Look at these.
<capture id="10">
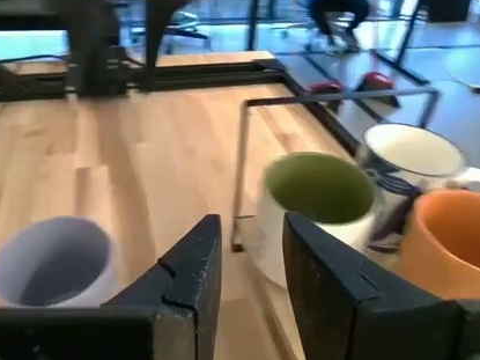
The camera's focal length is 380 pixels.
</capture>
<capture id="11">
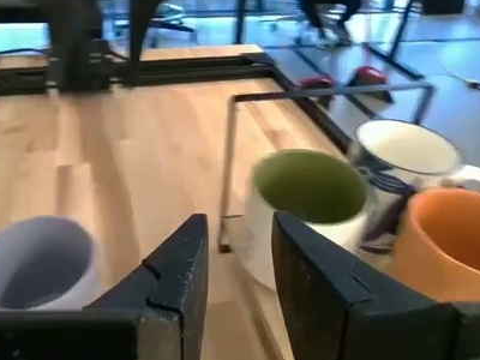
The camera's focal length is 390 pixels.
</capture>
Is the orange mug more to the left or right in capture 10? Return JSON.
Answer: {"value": "right"}
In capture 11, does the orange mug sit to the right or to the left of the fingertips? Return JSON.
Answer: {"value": "right"}
